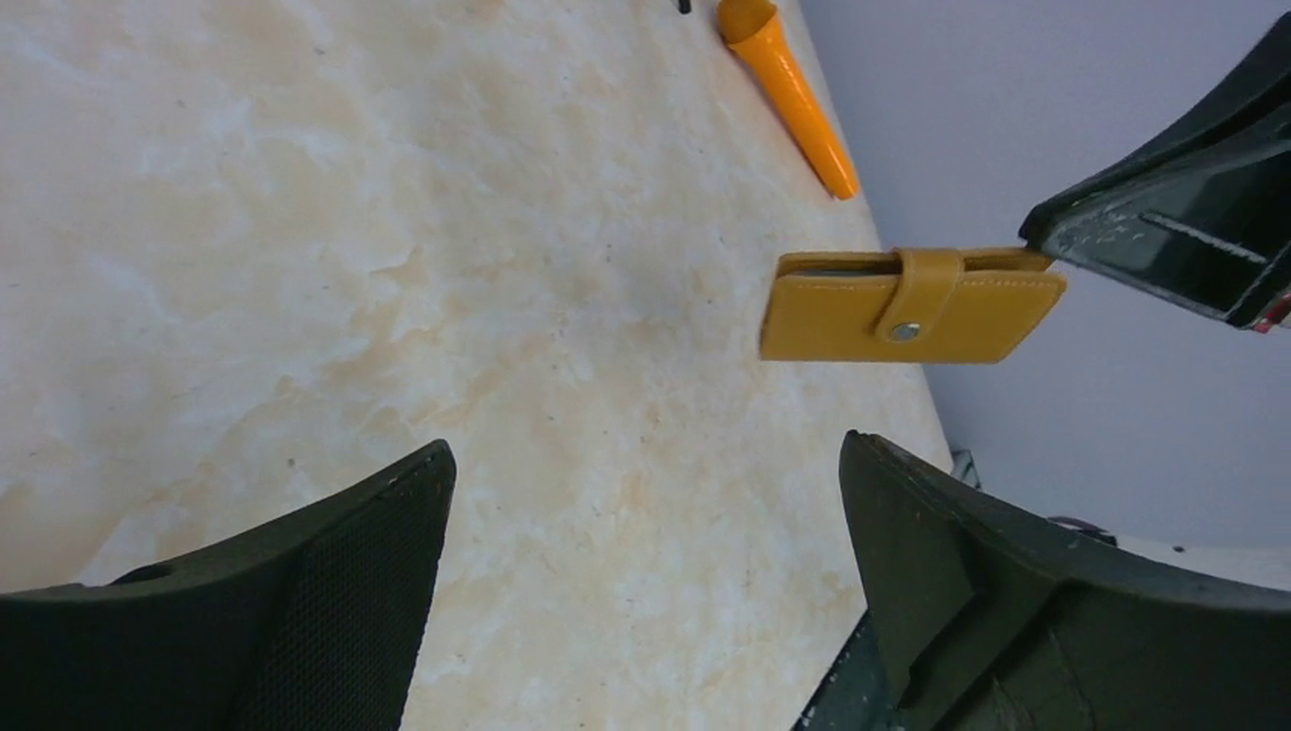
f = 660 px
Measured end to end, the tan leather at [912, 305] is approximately 108 millimeters.
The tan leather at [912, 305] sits 247 millimeters from the camera.
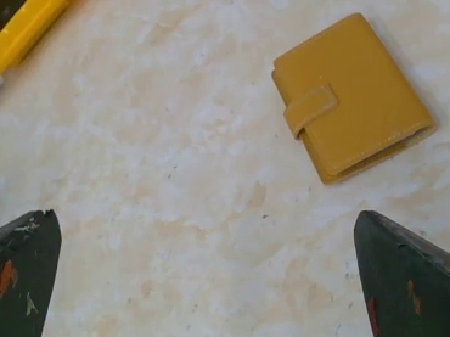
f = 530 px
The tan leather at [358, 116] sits 339 millimeters from the camera.
